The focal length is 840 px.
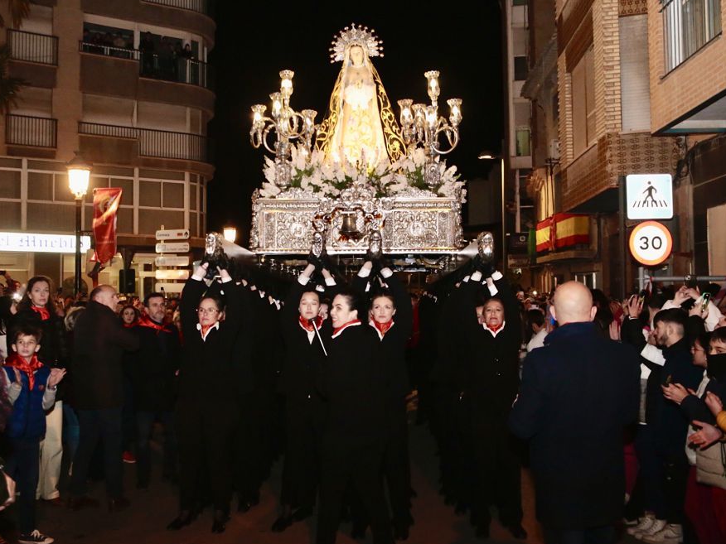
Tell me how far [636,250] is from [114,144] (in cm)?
2265

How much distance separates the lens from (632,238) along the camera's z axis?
8820 millimetres

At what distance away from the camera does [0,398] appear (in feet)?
11.6

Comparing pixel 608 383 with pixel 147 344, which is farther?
pixel 147 344

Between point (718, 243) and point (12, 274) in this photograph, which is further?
point (12, 274)

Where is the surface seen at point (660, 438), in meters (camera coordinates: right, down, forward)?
(2.21, 1.24, 6.28)

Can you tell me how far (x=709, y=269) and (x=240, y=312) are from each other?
8875 mm

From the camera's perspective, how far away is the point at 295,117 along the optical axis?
10902 millimetres

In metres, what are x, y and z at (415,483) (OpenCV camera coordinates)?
(0.55, 2.21, 8.80)

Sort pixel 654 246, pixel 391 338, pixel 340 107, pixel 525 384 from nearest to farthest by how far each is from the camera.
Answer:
pixel 525 384 < pixel 391 338 < pixel 654 246 < pixel 340 107

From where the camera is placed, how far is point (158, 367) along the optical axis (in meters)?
8.83

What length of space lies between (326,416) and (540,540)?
200cm

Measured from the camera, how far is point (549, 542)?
15.0ft

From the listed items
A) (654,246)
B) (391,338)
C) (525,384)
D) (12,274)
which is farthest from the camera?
(12,274)

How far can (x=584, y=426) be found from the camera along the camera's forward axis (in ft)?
14.5

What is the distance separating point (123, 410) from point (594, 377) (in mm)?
6170

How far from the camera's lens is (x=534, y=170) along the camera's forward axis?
31.1 m

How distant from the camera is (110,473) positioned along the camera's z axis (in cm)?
758

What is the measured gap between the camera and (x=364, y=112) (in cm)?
1090

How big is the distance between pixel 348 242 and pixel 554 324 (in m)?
3.19

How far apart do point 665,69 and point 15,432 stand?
10.2 m

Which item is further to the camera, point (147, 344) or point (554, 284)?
point (554, 284)

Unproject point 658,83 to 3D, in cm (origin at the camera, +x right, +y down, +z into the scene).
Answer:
(440, -282, 1256)
